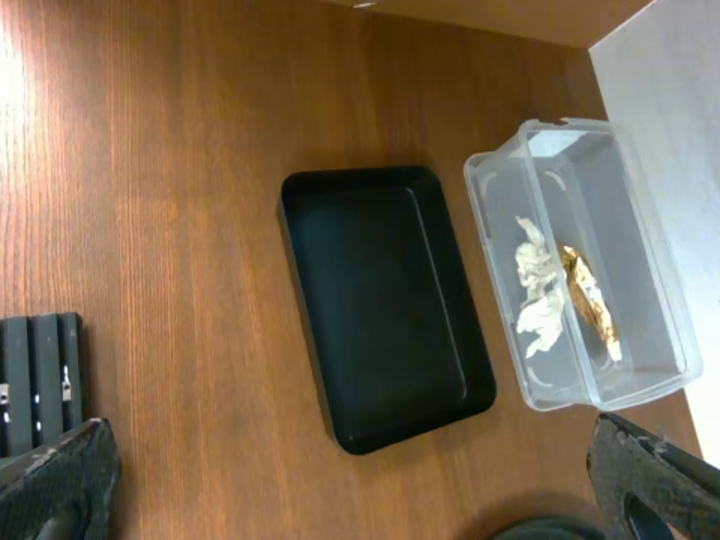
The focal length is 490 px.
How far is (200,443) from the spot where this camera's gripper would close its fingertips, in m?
0.37

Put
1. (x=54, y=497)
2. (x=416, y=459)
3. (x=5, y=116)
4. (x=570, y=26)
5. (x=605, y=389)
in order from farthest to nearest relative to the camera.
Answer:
(x=570, y=26), (x=605, y=389), (x=416, y=459), (x=5, y=116), (x=54, y=497)

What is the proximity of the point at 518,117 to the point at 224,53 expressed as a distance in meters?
0.40

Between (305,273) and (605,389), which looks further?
(605,389)

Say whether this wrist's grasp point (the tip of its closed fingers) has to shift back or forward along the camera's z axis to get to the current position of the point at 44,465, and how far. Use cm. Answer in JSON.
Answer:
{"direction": "back", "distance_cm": 2.2}

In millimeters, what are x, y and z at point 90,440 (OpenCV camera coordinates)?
(-48, 30, 86)

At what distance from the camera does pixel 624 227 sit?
2.053 feet

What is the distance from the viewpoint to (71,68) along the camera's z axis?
0.45m

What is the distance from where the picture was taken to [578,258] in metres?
0.61

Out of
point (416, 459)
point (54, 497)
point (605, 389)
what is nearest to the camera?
point (54, 497)

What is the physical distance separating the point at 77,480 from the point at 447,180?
56.3 centimetres

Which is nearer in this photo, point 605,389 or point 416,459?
point 416,459

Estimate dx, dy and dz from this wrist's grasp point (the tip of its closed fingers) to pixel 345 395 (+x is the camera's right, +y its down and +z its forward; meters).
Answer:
(-0.013, 0.091, 0.389)

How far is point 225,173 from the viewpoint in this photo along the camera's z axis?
487mm

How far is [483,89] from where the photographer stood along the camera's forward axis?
66.8 centimetres

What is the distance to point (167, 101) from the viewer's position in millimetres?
479

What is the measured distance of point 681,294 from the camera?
27.17 inches

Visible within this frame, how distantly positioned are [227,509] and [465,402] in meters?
0.26

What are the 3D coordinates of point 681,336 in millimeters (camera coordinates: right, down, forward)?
(394, 82, 592)

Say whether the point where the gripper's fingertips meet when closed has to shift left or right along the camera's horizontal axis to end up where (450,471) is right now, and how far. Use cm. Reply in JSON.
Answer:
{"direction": "right", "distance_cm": 9.7}

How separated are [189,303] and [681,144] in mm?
683

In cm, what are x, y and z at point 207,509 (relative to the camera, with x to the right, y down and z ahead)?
(-12.9, 20.3, 41.1)

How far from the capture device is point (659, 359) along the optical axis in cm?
60.1

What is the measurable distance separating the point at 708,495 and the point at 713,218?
0.73 meters

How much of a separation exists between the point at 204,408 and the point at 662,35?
2.543ft

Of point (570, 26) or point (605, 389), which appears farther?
point (570, 26)

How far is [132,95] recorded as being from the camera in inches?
18.35
